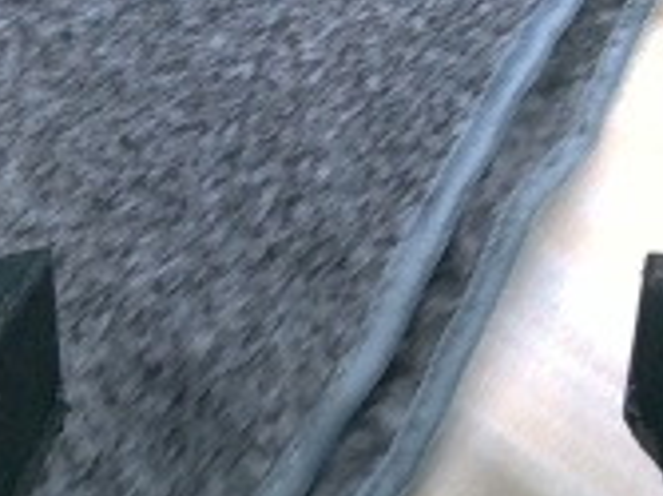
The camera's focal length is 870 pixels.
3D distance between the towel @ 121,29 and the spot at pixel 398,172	53 mm
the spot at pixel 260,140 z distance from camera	137 mm
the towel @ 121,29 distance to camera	144 mm
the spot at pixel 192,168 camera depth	135 mm
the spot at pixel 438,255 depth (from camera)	131 mm
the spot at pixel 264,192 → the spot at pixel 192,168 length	12 mm
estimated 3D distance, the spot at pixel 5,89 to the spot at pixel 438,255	75 mm
